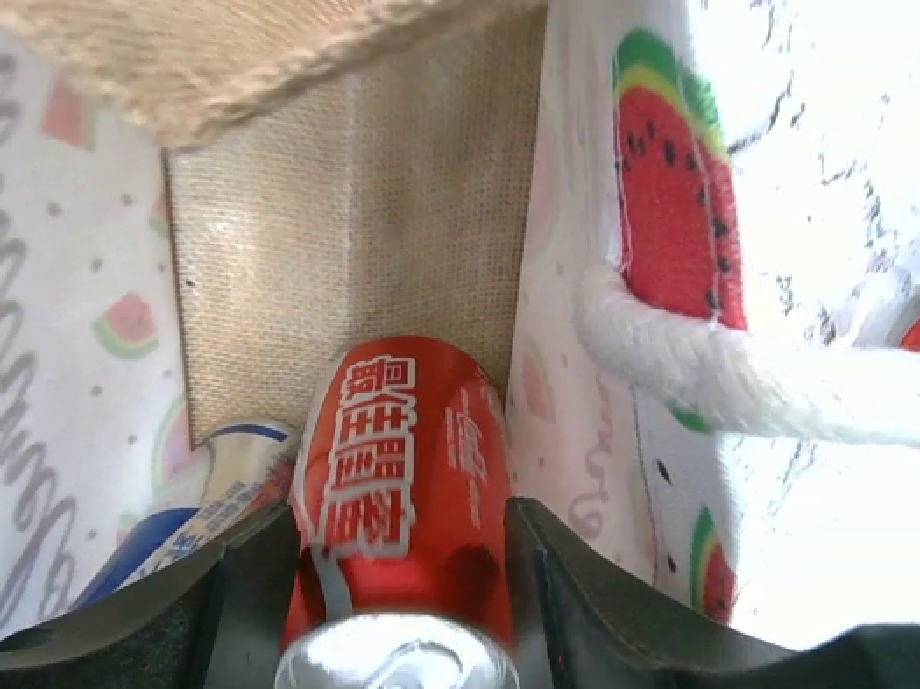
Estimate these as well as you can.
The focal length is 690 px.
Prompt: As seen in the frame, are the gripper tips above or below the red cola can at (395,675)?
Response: above

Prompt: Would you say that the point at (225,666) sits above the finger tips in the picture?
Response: no

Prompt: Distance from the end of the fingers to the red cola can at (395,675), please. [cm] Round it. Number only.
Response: 3

